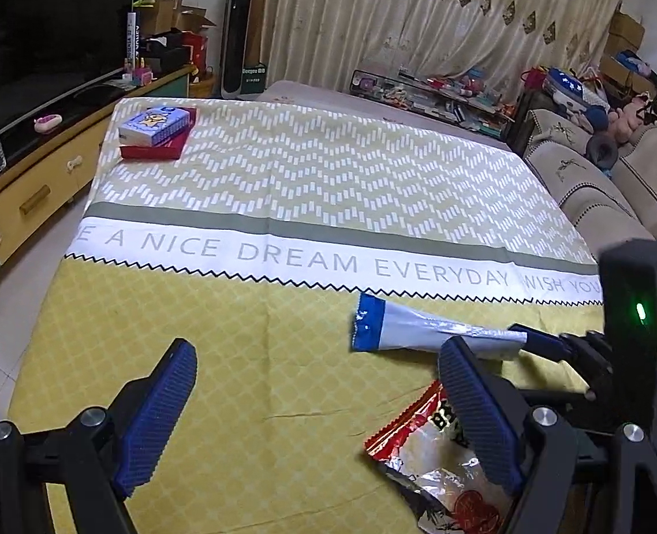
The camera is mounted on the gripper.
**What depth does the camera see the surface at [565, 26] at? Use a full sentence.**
From where the picture was taken, the surface at [565, 26] is about 1841 mm away.

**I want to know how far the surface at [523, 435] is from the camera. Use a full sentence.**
The depth of the surface at [523, 435] is 69 mm.

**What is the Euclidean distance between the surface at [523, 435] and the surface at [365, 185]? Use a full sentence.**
Taking depth into account, the surface at [523, 435] and the surface at [365, 185] are 328 mm apart.

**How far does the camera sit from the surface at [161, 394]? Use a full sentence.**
The surface at [161, 394] sits 85 mm from the camera.

